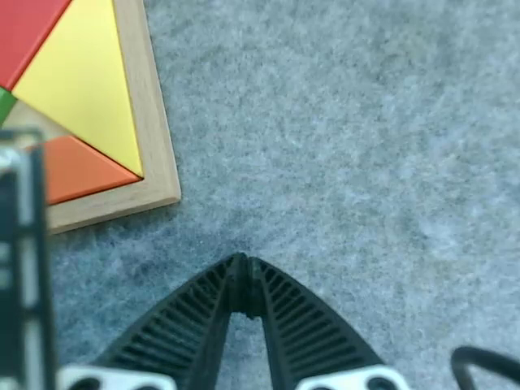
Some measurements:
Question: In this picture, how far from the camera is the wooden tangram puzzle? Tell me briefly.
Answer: In this image, the depth of the wooden tangram puzzle is roughly 0.146 meters.

